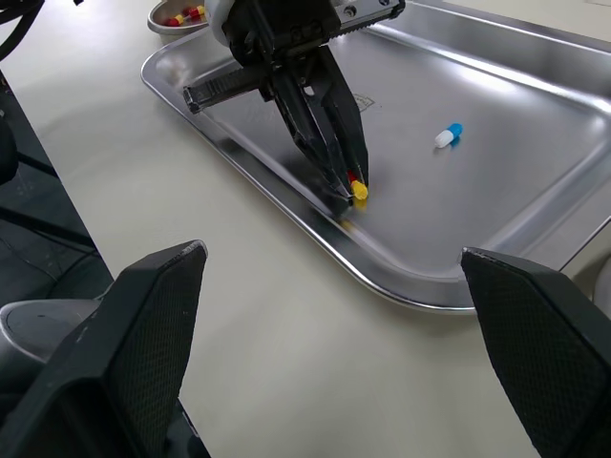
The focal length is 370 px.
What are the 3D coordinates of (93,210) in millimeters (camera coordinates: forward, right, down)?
(226, -130, -13)

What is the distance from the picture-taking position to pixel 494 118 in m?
0.219

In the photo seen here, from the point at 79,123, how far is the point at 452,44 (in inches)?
11.60

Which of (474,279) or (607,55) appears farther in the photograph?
(607,55)

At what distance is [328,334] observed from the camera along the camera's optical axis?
15.2 cm

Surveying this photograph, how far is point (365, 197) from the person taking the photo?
7.58 inches

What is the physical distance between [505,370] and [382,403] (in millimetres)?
62

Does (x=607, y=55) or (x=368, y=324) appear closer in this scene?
(x=368, y=324)

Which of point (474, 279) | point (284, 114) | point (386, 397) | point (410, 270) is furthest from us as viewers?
point (284, 114)

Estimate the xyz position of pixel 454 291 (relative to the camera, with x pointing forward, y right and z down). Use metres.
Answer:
(0.128, 0.052, 0.021)

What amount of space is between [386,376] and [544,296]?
0.082 m

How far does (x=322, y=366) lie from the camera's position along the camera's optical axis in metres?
0.144

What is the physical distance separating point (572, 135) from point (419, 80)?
0.102 metres

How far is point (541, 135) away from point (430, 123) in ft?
0.199

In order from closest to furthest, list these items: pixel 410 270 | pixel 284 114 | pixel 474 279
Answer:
pixel 474 279 → pixel 410 270 → pixel 284 114

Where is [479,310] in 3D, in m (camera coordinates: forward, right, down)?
(0.093, 0.044, 0.020)

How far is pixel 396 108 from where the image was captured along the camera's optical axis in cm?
24.0

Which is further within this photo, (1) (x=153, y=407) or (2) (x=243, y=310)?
(2) (x=243, y=310)

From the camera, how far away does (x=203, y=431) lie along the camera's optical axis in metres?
0.136

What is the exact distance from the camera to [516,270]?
78 mm

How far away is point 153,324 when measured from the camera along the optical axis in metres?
0.067

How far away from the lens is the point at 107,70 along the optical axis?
1.155 ft

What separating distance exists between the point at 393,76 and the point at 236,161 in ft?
0.469
